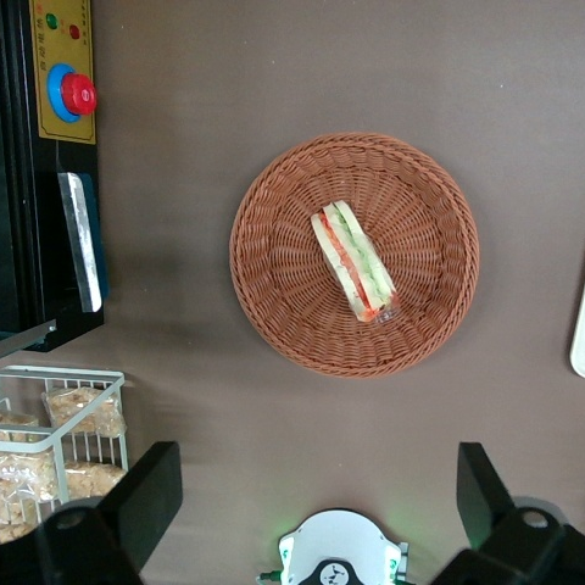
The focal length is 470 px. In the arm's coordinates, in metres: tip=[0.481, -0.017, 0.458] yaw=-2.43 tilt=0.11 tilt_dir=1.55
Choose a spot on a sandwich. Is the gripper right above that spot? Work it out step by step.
Sandwich: at (351, 260)
Spot straight below the gripper: (369, 265)
Offset right in the image ~ -0.019 m
Offset up in the image ~ 0.004 m
Image right, in the arm's axes = (cos(yaw), sin(yaw)) = (cos(-2.43), sin(-2.43)) = (-0.757, -0.653)
Image up, in the arm's axes = (-sin(yaw), cos(yaw)) = (0.653, -0.757)
Move = offset right * image right + offset up * image up = -0.019 * (-0.757, -0.653) + 0.004 * (0.653, -0.757) = (0.017, 0.009) m
Target = tip + move = (0.481, -0.017) + (0.017, 0.009) = (0.498, -0.008) m
Length of the move = sqrt(0.017**2 + 0.009**2) = 0.019 m
Lined up (within 0.02 m)? 0.019 < 0.02, so yes
